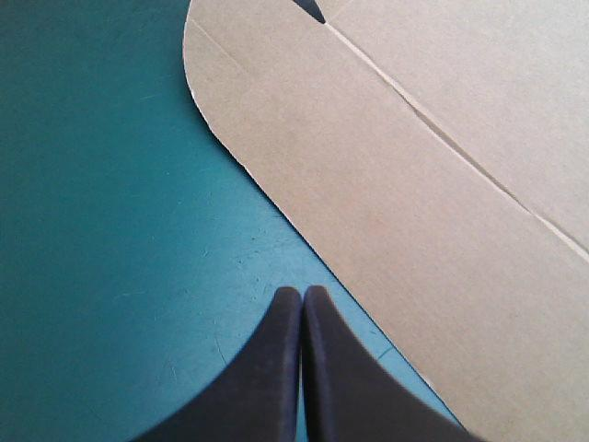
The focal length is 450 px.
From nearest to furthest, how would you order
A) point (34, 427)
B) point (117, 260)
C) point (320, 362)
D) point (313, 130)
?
point (320, 362), point (34, 427), point (117, 260), point (313, 130)

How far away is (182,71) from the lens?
315 millimetres

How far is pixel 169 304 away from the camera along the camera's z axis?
9.75 inches

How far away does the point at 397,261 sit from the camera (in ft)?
0.85

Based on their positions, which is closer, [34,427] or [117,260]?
[34,427]

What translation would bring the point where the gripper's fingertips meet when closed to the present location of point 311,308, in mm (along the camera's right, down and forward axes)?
(3, -7, -19)

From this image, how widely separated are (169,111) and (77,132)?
0.06 meters

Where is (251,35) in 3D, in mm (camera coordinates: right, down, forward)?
(-30, -119, 331)

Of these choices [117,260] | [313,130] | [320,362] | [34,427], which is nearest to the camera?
[320,362]

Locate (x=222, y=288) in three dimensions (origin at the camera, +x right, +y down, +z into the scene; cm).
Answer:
(-3.9, 4.9, 25.1)

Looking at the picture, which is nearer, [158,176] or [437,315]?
[437,315]

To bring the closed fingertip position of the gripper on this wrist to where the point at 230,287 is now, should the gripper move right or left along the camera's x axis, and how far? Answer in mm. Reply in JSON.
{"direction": "left", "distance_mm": 36}

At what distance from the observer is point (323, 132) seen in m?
0.30

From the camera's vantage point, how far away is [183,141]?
291 mm

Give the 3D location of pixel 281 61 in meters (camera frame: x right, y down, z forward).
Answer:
(-0.009, -0.098, 0.322)

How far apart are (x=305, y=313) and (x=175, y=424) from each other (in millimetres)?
43

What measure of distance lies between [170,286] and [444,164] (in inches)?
7.09

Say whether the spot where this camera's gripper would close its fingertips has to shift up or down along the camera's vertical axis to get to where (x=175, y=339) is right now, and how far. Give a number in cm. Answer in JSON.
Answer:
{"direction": "down", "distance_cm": 4.1}

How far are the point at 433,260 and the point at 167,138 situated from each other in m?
0.18

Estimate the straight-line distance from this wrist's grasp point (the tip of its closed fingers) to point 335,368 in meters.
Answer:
0.04

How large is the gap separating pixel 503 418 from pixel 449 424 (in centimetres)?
19.6

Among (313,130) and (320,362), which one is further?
(313,130)

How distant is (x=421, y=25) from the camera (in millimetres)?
340

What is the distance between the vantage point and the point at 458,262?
25.8 cm

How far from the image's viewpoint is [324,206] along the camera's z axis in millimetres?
273

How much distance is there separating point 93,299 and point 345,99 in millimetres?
197

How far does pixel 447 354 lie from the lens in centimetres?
23.8
